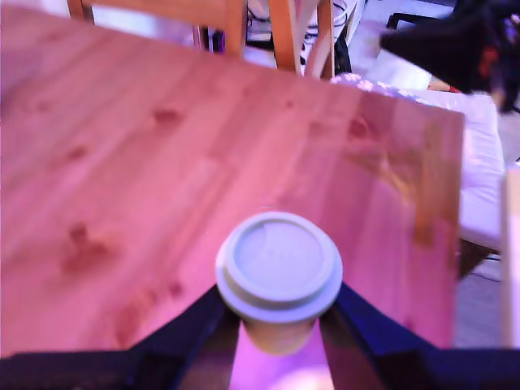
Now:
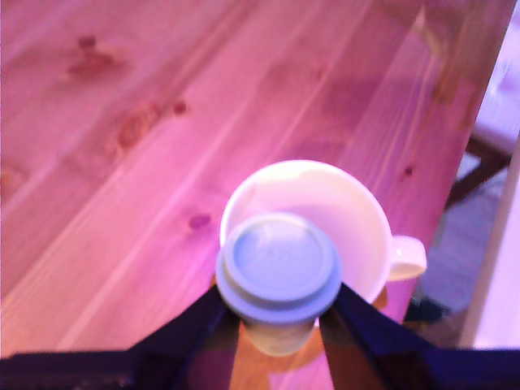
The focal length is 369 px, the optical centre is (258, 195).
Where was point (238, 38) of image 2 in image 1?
[224, 206]
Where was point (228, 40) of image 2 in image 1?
[215, 209]
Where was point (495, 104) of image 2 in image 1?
[463, 206]
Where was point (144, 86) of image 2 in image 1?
[138, 271]
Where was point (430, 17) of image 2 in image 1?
[392, 161]
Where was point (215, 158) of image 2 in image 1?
hidden
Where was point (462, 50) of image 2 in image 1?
[429, 189]
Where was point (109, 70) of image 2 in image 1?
[102, 259]
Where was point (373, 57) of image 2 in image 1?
[350, 207]
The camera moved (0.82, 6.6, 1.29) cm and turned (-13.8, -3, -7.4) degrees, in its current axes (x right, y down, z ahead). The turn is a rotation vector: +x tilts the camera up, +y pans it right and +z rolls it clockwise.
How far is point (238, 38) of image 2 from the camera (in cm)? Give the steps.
Match in image 1: (224, 206)
Lens distortion: small
With the camera's turn undone = (224, 206) rotated by (13.8, 3, 7.4) degrees = (248, 113)
Parallax in y = 113 - 38 = 75 px
Pixels from centre = 113 - 195 = -82 px
Depth = (focal length * move down - pixels from centre * move ahead) / parallax = (369 * 6.6 - (-82) * 1.29) / 75 = (2435.4 - (-105.78)) / 75 = 2541.18 / 75 = 33.9 cm
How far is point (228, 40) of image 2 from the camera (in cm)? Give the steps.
Match in image 1: (215, 209)
Lens distortion: small
With the camera's turn undone = (215, 209) rotated by (13.8, 3, 7.4) degrees = (238, 115)
Parallax in y = 115 - 40 = 75 px
Pixels from centre = 115 - 195 = -80 px
Depth = (focal length * move down - pixels from centre * move ahead) / parallax = (369 * 6.6 - (-80) * 1.29) / 75 = (2435.4 - (-103.2)) / 75 = 2538.6 / 75 = 33.8 cm
